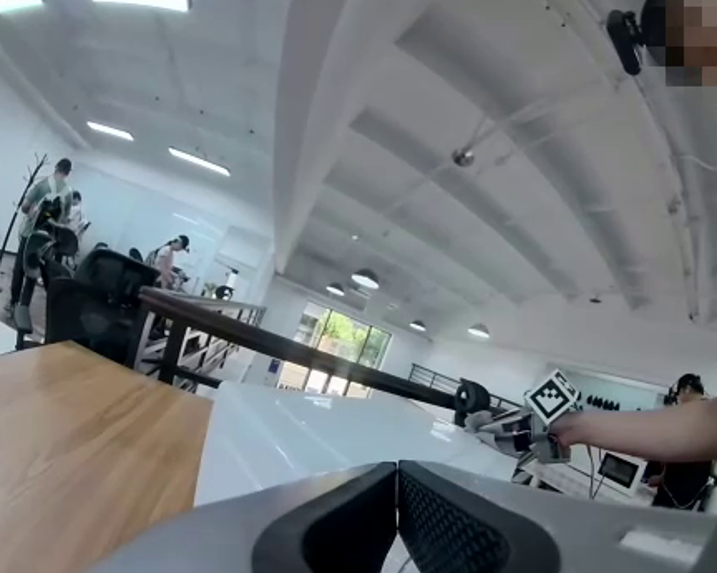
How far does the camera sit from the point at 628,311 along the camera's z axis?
3.389 meters

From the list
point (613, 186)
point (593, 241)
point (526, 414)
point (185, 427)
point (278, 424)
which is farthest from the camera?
point (593, 241)

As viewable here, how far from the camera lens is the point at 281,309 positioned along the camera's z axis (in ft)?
19.313

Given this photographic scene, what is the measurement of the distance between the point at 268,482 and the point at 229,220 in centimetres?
572.3

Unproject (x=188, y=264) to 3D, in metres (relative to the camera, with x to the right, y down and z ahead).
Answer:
(-3.389, -0.528, 4.746)

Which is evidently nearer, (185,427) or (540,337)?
(185,427)

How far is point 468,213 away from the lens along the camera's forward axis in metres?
3.832

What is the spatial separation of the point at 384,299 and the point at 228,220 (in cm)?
387.9

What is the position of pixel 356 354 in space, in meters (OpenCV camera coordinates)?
(-0.082, 1.587, 5.772)

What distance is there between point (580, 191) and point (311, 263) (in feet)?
17.840

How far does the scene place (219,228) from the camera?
16.289ft

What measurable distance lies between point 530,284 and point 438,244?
7.331 feet

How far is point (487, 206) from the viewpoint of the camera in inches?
143.59

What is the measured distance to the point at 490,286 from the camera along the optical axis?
5.347 meters

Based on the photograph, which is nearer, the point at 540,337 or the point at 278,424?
the point at 278,424

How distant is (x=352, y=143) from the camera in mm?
3591

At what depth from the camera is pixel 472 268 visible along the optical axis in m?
4.991

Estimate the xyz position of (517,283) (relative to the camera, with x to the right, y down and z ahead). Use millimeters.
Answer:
(3453, -183, 4919)

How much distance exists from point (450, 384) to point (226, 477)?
19.577 feet

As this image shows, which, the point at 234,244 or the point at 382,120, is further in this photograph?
the point at 234,244

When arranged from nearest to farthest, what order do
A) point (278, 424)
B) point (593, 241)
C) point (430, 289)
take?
point (278, 424) → point (593, 241) → point (430, 289)

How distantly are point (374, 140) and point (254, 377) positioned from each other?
5277 mm

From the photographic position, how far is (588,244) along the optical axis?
3.037 meters
